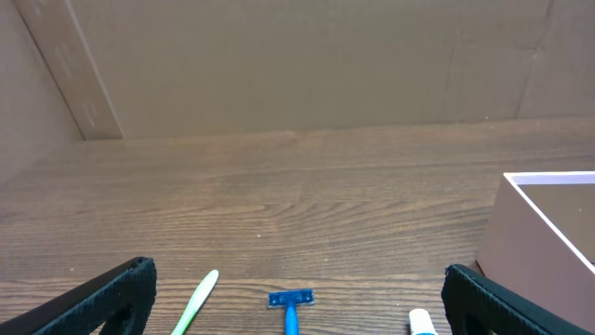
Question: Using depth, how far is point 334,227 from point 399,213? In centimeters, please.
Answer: 8.4 cm

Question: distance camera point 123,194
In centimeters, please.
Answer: 45.7 cm

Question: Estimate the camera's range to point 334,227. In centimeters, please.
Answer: 35.8 cm

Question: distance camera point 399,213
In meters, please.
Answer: 0.372 m

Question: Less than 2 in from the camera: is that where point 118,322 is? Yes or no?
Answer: No

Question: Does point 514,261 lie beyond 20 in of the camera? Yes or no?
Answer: No

